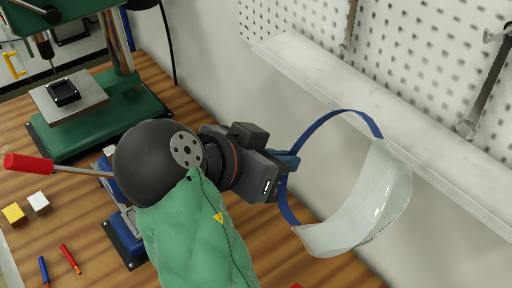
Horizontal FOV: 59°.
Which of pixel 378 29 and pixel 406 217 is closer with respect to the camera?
pixel 378 29

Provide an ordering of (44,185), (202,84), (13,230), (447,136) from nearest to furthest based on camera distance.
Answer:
1. (447,136)
2. (13,230)
3. (44,185)
4. (202,84)

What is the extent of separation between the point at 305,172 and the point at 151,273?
1.446 feet

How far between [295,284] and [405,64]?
0.536 meters

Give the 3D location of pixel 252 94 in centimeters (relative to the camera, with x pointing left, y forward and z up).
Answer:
(0.9, 115.9, 12.8)

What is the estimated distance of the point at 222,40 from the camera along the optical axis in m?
1.160

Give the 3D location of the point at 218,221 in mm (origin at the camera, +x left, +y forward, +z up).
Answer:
(34, 403, -70)

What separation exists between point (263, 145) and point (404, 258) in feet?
1.863

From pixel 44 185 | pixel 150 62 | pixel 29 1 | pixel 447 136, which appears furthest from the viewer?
pixel 150 62

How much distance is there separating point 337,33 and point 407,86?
155mm

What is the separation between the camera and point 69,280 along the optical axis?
1051mm

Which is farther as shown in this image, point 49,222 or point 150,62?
point 150,62

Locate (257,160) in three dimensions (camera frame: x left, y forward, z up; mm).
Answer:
(-2, 475, -17)

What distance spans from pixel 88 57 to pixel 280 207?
1375 millimetres

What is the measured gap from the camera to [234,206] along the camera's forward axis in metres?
1.191

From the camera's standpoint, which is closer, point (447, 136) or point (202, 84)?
point (447, 136)

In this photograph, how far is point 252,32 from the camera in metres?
0.978

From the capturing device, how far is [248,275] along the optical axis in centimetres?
41.2

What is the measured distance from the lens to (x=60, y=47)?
1735mm

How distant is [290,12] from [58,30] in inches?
48.10

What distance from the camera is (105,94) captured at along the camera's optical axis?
1308 mm

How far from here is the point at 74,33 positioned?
1.767 metres

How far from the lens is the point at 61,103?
1.266 meters
